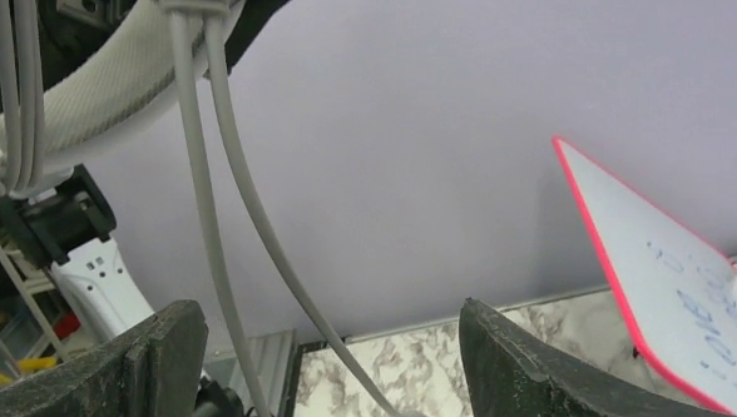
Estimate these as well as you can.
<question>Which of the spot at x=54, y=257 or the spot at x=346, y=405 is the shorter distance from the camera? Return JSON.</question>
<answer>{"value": "spot at x=54, y=257"}</answer>
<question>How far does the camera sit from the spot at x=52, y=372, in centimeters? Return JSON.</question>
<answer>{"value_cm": 9.1}</answer>
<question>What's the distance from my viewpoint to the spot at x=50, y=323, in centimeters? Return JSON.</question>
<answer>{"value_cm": 262.3}</answer>
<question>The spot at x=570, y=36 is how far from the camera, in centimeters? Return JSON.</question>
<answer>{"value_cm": 70.4}</answer>
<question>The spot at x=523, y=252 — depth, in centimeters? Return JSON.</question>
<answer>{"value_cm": 82.4}</answer>
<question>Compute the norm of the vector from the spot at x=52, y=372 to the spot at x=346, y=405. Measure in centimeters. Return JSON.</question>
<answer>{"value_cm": 65.8}</answer>
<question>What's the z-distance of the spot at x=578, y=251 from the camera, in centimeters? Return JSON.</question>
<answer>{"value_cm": 82.5}</answer>
